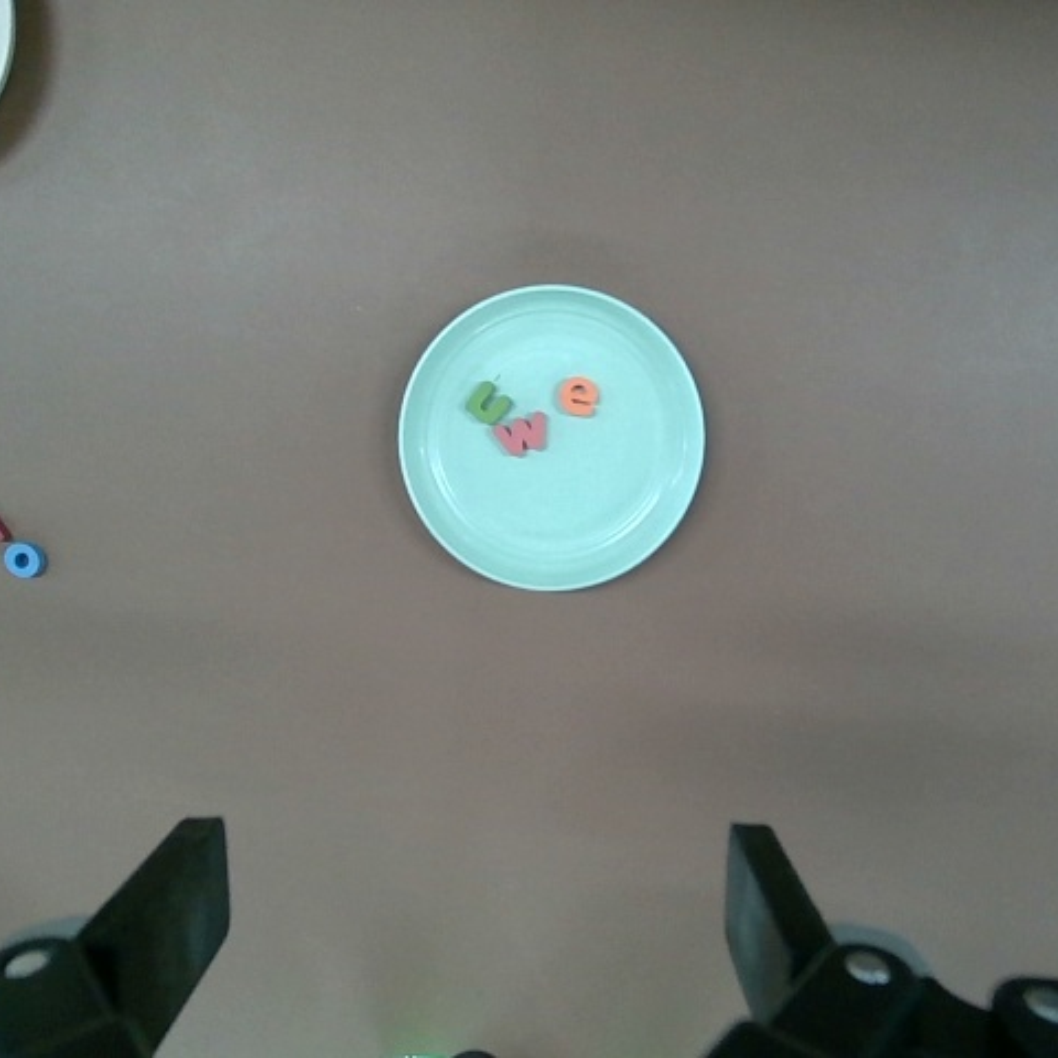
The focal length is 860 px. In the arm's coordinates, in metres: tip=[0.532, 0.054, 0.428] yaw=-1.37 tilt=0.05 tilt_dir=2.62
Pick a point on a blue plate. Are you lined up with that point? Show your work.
Blue plate: at (563, 516)
Where the gripper would land: (542, 522)
Gap right in the image ≈ 0.015 m
Gap up in the image ≈ 0.003 m
Image right, in the arm's axes = (cos(yaw), sin(yaw)) = (cos(-1.37), sin(-1.37)) = (0.199, -0.980)
Image up, in the arm's axes = (-sin(yaw), cos(yaw)) = (0.980, 0.199)
Move = gap right * image right + gap up * image up = 0.015 * (0.199, -0.980) + 0.003 * (0.980, 0.199) = (0.006, -0.014) m
Target = tip + move = (0.532, 0.054) + (0.006, -0.014) = (0.538, 0.040) m
Length of the move = sqrt(0.006^2 + (-0.014)^2) = 0.015 m
Lined up (within 0.02 m)? 0.015 < 0.02, so yes
